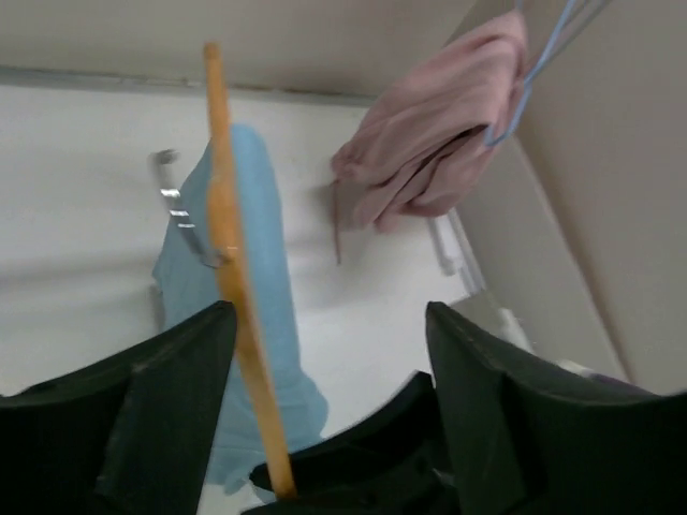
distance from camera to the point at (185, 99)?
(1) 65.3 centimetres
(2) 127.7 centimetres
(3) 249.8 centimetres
1
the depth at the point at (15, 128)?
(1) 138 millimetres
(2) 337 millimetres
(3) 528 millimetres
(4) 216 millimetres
3
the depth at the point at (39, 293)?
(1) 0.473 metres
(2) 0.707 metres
1
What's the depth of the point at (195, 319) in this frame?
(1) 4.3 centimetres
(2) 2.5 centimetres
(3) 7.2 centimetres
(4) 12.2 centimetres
4
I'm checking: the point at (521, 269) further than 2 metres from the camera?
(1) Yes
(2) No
2
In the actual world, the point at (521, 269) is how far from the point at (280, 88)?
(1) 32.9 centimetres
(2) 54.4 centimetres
2
